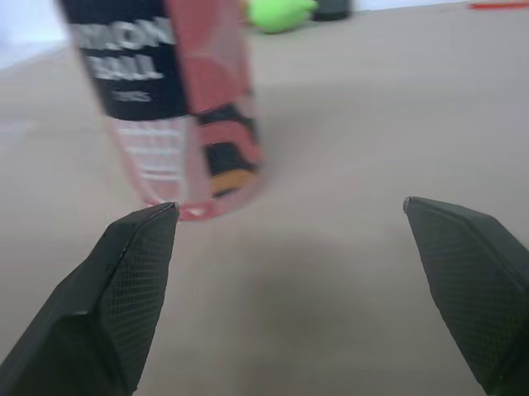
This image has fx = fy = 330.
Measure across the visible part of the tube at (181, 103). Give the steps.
Physical size ≈ 6.4 cm
Endpoints: (104, 113), (252, 95)
Apparent size = √((252 - 104)² + (113 - 95)²) = 149 px
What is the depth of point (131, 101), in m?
0.12
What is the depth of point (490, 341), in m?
0.06
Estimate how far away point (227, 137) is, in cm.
14.4
